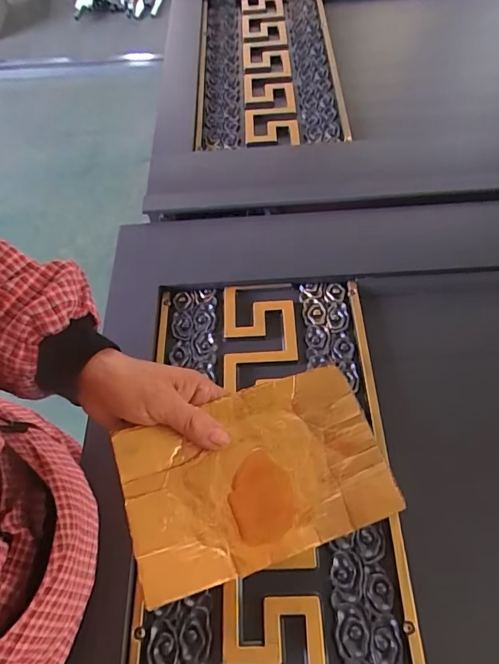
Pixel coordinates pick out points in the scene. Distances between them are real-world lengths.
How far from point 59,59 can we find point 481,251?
194.3 cm

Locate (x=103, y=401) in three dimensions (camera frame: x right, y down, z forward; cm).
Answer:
(-10.0, 4.8, 30.3)

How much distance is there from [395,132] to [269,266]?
0.297 m

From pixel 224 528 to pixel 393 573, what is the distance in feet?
0.782

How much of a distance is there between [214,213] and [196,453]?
436mm

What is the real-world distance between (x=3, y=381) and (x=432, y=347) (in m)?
0.462

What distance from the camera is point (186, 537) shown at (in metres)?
0.281

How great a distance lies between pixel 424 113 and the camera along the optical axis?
70.1cm

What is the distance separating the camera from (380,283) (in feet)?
1.947

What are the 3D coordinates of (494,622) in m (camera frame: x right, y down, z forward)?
(0.236, 0.280, 0.427)

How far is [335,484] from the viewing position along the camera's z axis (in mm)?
294

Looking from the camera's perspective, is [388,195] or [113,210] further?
[113,210]

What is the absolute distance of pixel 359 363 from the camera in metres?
0.555

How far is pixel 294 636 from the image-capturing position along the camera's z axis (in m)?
0.410

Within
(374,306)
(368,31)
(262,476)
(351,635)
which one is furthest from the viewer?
(368,31)

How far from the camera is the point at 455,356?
20.77 inches

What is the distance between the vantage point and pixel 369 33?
935 mm

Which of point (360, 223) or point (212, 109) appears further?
point (212, 109)

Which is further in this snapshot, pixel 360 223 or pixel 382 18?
pixel 382 18

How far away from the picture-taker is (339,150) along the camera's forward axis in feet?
2.332

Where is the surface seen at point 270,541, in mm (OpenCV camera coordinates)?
(13, 133, 281)

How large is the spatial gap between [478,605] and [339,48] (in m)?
1.043

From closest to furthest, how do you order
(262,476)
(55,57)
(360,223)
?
(262,476), (360,223), (55,57)
